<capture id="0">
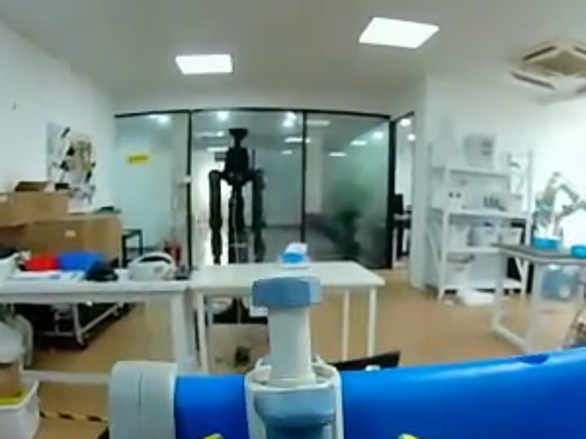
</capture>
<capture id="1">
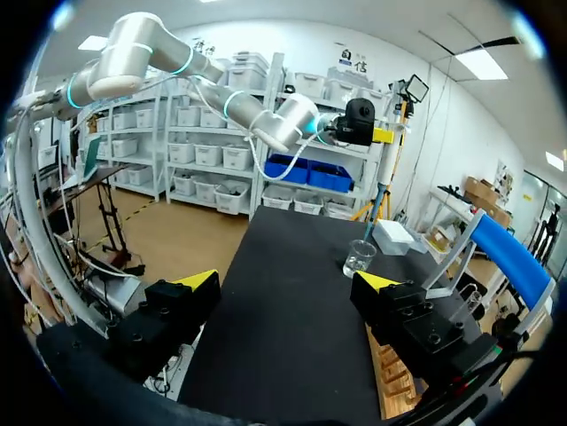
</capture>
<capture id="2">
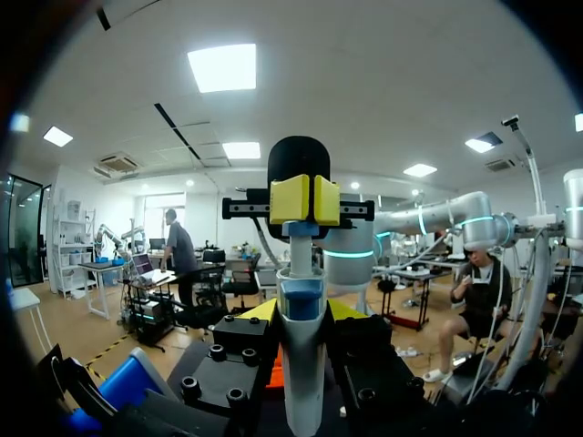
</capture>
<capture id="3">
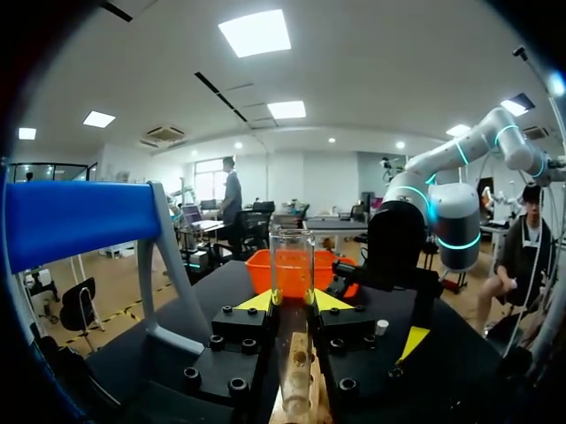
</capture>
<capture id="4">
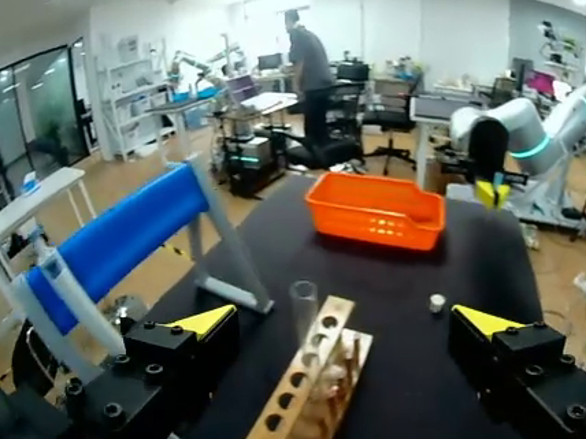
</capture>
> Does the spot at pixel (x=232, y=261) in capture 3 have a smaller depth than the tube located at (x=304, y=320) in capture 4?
No.
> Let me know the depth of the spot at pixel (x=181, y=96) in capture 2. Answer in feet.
4.6
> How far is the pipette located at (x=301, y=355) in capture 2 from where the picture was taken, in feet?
0.3
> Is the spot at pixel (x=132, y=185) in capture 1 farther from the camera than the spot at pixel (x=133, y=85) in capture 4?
No.
